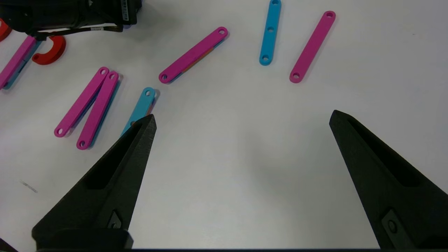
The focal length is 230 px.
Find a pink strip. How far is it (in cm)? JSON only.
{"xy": [204, 46], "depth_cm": 34.5}
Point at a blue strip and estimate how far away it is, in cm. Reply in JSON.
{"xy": [266, 54], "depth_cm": 32.9}
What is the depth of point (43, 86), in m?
0.39
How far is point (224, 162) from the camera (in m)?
0.30
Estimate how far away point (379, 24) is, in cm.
32.3
